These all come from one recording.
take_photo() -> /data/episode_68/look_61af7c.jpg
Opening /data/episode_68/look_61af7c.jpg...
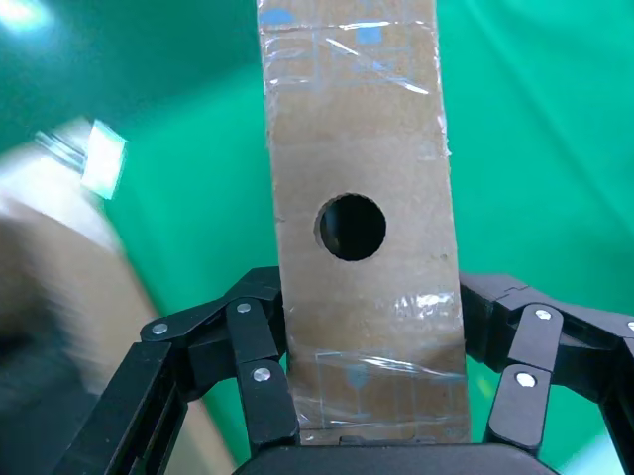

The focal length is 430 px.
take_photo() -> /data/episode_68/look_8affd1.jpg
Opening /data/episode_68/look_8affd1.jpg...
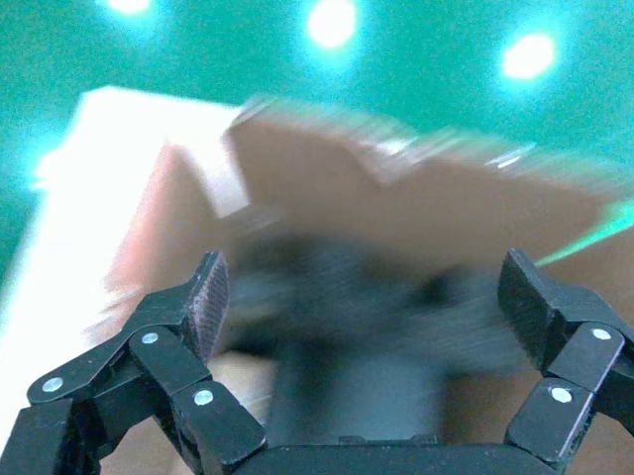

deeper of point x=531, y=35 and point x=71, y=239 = point x=531, y=35
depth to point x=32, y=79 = 45.0 cm
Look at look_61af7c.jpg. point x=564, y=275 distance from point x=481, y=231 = 12.3 cm
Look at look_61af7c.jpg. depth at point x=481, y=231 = 52.9 cm
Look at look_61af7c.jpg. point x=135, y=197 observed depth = 49.0 cm
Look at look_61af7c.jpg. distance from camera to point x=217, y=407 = 47.6 cm
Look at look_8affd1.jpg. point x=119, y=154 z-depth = 43.2 cm
